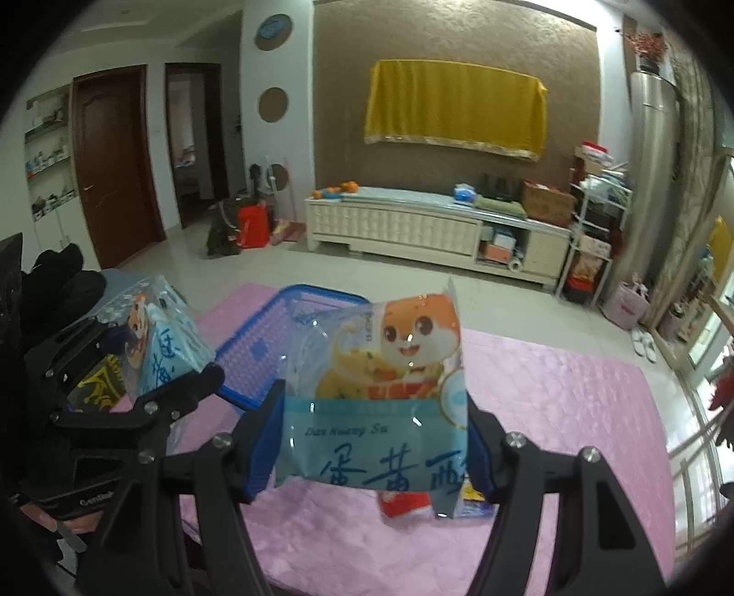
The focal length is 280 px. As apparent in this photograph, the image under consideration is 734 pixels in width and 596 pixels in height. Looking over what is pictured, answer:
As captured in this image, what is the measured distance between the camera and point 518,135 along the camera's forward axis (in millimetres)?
1266

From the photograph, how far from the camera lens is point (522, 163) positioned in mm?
1404

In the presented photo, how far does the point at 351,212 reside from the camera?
1635 mm

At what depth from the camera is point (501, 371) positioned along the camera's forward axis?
19.39 inches

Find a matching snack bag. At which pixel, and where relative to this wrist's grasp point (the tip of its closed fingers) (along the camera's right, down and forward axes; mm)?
(381, 404), offset (3, -7, -42)

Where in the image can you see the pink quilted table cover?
(574, 413)

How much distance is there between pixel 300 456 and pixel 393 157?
1.916 m

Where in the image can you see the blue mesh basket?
[262,349]

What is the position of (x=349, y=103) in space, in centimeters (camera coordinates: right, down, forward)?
(-12.9, -139.5, 150.7)

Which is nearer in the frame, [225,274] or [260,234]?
[225,274]

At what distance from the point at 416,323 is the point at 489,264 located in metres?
1.659

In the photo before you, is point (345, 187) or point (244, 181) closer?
point (345, 187)

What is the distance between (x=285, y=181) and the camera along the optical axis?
1926mm

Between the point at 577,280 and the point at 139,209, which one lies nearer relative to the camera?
the point at 577,280

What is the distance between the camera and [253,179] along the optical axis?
1854 mm

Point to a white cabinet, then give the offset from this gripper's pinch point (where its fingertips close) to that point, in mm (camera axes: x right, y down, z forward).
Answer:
(413, 229), offset (263, -516, 1463)

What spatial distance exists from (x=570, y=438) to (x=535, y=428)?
0.076m

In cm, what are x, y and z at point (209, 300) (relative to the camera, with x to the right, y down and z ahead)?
(-90.3, -6.3, 142.2)

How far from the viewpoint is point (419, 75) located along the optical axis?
4.015ft

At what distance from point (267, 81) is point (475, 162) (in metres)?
1.613

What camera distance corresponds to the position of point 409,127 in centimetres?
144.8
